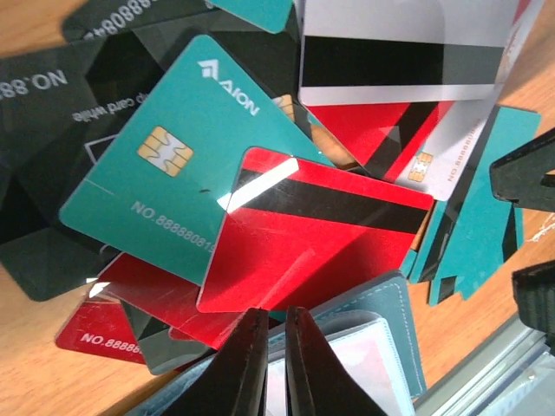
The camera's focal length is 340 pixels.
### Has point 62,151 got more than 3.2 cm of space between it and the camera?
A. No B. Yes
B.

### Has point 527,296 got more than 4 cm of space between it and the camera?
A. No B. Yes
B.

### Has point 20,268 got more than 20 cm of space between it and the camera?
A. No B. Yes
A.

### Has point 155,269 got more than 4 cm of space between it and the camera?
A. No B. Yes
B.

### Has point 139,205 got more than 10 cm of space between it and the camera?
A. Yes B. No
B.

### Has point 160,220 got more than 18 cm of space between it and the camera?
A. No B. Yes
A.

